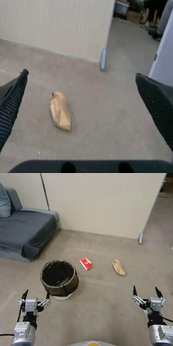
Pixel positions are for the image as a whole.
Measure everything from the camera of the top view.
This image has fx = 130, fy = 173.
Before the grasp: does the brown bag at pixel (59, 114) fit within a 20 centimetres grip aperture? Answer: Yes
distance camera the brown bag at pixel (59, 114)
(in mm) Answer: 604 millimetres
